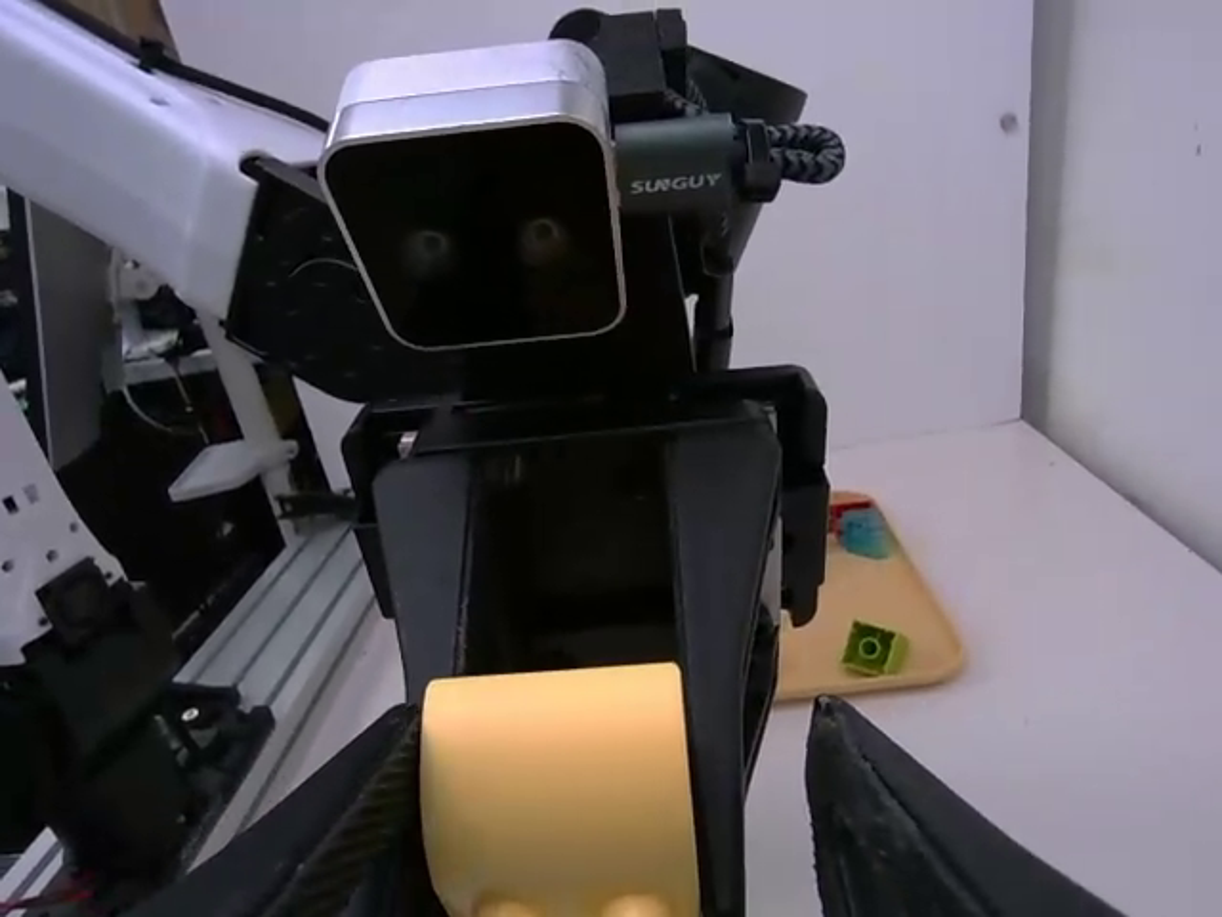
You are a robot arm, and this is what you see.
Reading the objects left to right like words in a sentence, does the green square block @ (875,650) come after or before the yellow block @ (554,772)?
After
Imagine arms parked at each side of the frame. Which arm, right or left, would need to stretch less to reach the green square block @ (875,650)?
Right
